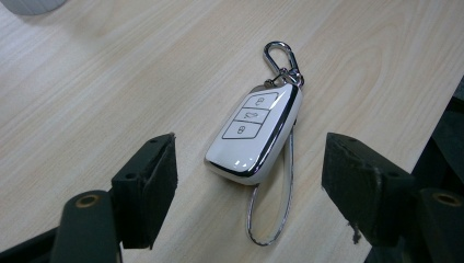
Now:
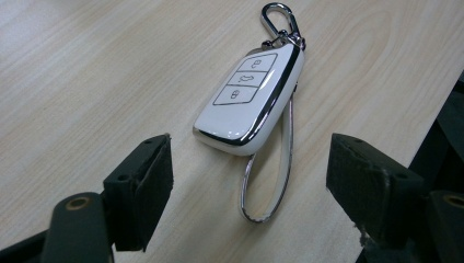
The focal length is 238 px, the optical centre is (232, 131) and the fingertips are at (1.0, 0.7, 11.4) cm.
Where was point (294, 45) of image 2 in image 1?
[292, 85]
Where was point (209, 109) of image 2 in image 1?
[218, 142]
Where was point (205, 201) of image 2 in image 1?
[215, 224]
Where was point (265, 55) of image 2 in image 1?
[267, 93]
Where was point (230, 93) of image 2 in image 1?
[237, 128]
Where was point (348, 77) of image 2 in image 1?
[344, 108]
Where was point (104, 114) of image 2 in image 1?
[125, 145]
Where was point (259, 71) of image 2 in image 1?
[263, 109]
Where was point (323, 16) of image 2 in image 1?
[320, 53]
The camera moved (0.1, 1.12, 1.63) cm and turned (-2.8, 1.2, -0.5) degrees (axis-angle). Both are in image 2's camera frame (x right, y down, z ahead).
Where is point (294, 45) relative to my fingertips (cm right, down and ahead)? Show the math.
Same point in image 1: (292, 85)
Lens distortion: small
Without the rotation = (292, 85) rotated by (2.8, -1.2, 0.5) degrees = (288, 74)
Parallax in y = 74 − 45 = 29 px
Pixels from centre = 74 − 131 = -57 px
Depth = (focal length × move down − pixels from centre × move ahead) ÷ parallax = (238 × 1.12 − (-57) × 1.63) ÷ 29 = (266.56 − (-92.91)) ÷ 29 = 359.47 ÷ 29 = 12.4 cm
Right of the camera = (x − centre x) × depth ÷ focal length = (294 − 232) × 12.4 ÷ 238 = 3.2 cm
Down from the camera = (y − centre y) × depth ÷ focal length = (45 − 131) × 12.4 ÷ 238 = -4.5 cm
From the fingertips = (right, down, depth) − fingertips = (3.2, -4.5, 12.4) − (1.0, 0.7, 11.4) = (2.2, -5.2, 1.0) cm
Between the fingers? no
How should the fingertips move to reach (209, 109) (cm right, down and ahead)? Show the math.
Same point in image 1: (218, 142)
Lens distortion: small
Without the rotation = (218, 142) rotated by (2.8, -1.2, 0.5) degrees = (213, 130)
Parallax in y = 130 − 109 = 21 px
Pixels from centre = 130 − 131 = -1 px
Depth = (focal length × move down − pixels from centre × move ahead) ÷ parallax = (238 × 1.12 − (-1) × 1.63) ÷ 21 = (266.56 − (-1.63)) ÷ 21 = 268.19 ÷ 21 = 12.8 cm
Right of the camera = (x − centre x) × depth ÷ focal length = (209 − 232) × 12.8 ÷ 238 = -1.2 cm
Down from the camera = (y − centre y) × depth ÷ focal length = (109 − 131) × 12.8 ÷ 238 = -1.2 cm
From the fingertips = (right, down, depth) − fingertips = (-1.2, -1.2, 12.8) − (1.0, 0.7, 11.4) = (-2.2, -1.9, 1.4) cm
Between the fingers? no
